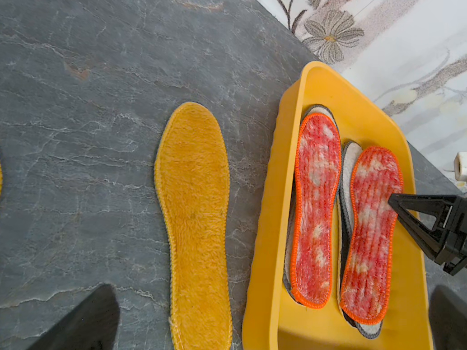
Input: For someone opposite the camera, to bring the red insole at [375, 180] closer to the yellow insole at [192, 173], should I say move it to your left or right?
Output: Right.
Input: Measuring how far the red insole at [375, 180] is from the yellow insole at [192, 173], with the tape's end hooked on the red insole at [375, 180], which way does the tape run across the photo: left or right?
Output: Left.
